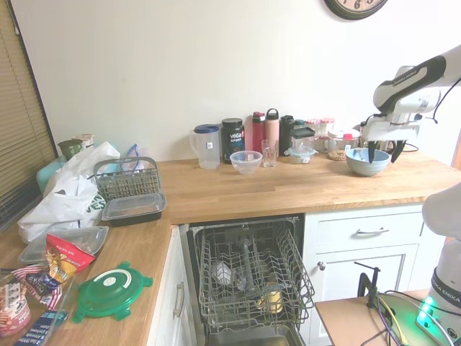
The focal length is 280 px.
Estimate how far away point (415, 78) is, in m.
0.730
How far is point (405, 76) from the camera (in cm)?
76.2
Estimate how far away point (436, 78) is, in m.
0.680
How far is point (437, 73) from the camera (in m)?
0.673
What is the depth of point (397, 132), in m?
1.002
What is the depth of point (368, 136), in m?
1.003
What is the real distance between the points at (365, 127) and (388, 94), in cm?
19.3
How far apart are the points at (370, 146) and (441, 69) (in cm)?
40.5
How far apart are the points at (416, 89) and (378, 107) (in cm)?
13.6
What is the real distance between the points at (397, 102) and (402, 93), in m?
0.046
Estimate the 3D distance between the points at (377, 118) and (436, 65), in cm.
32.0
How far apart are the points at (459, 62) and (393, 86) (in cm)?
17.4
